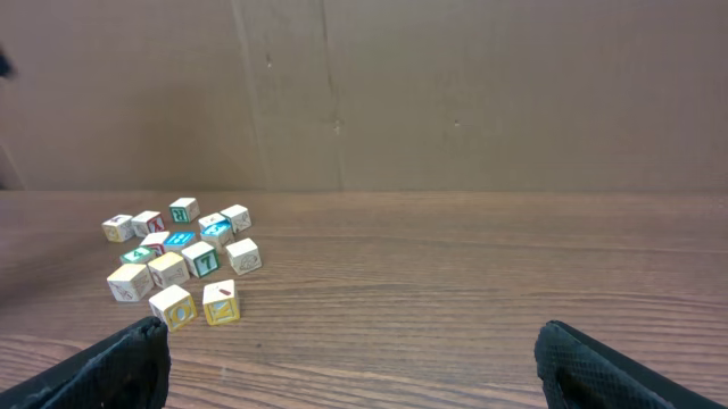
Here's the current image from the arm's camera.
### Let me know the depth of the spot at x=311, y=240.
approx. 51 cm

### what is distance between the spot at x=311, y=240 and the spot at x=572, y=22
approx. 46 cm

### farther from camera: the spot at x=320, y=362 or the spot at x=313, y=311?
the spot at x=313, y=311

### Judging from the image, how far is the spot at x=223, y=22 from the spot at x=313, y=311?
approx. 47 cm

### What's farther from the viewpoint: the spot at x=257, y=312 or the spot at x=572, y=22?
the spot at x=572, y=22

